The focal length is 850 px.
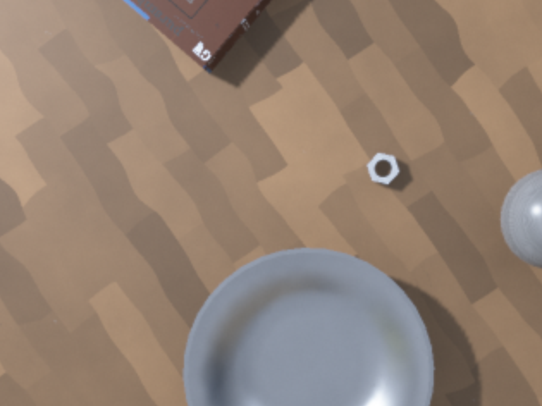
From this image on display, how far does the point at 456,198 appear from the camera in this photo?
58.2 cm

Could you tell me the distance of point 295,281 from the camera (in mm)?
581

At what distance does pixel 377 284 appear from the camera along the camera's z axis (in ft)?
1.85

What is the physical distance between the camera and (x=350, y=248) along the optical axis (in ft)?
1.94

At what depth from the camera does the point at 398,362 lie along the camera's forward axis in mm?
573

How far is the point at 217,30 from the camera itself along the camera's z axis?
57.6 cm

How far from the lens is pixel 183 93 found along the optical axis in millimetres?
603

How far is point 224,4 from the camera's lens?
22.67 inches

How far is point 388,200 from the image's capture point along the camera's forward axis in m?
0.59
